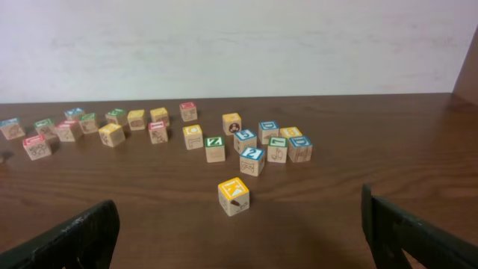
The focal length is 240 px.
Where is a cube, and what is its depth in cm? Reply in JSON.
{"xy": [213, 142], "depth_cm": 39.1}
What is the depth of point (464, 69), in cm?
58.3
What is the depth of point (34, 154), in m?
0.401
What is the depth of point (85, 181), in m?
0.365
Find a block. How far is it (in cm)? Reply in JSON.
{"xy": [233, 190], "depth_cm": 29.7}
